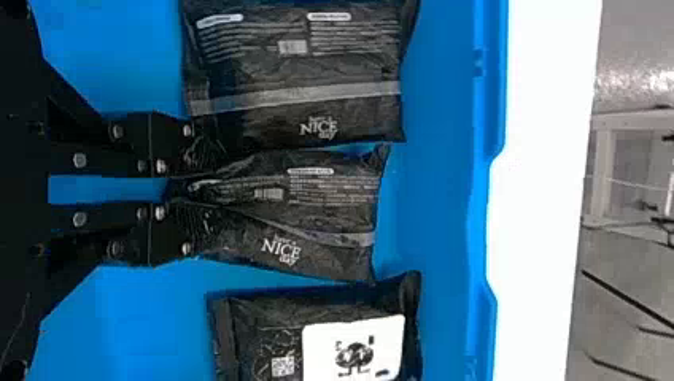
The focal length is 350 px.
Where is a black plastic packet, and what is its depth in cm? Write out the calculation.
Location: (326, 334)
Endpoints: (212, 329), (417, 326)
Apparent span = sqrt((417 - 212)^2 + (329 - 326)^2) = 205 px
Real span ≈ 13.5 cm
Distance = focal length * real span / apparent span = 350 * 13.5 / 205 = 23.0 cm
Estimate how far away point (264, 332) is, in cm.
20.5
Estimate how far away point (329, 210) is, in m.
0.183
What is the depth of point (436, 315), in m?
0.231
